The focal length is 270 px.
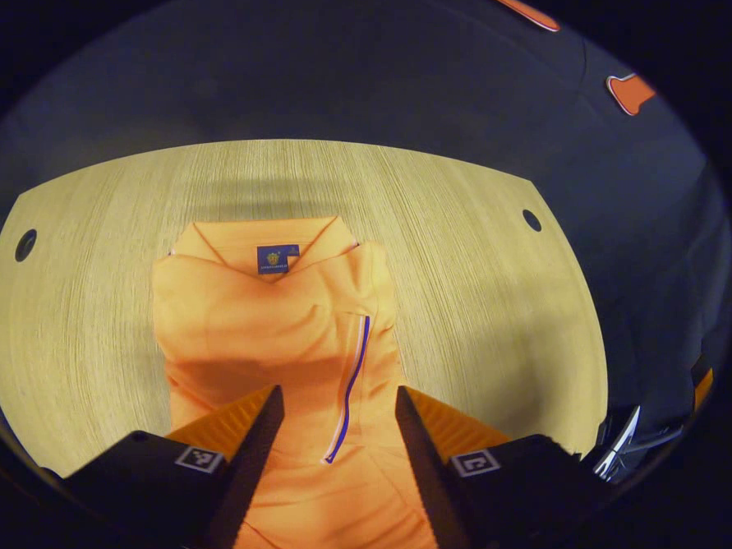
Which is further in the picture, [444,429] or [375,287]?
[375,287]

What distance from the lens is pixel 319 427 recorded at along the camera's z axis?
6.50 inches

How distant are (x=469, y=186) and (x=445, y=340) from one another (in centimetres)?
27.7

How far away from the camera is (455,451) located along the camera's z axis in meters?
0.076

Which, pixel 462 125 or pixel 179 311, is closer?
pixel 179 311

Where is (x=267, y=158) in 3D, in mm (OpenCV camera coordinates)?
(-124, -174, 294)

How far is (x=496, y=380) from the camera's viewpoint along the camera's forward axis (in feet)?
0.808

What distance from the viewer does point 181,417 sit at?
135mm

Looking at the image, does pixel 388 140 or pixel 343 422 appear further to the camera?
pixel 388 140

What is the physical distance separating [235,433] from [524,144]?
51.8 cm

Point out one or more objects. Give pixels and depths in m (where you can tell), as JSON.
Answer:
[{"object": "orange shirt", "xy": [276, 336], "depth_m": 0.191}, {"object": "wooden table", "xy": [88, 295]}]

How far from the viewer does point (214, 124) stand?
0.244 metres

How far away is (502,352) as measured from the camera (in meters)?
0.264

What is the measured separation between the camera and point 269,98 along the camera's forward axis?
0.230 metres

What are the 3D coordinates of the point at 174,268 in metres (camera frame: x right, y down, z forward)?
(-0.165, -0.008, 0.184)

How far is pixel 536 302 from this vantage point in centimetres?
31.5

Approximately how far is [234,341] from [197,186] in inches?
8.43

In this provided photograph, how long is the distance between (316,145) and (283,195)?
4.62 inches
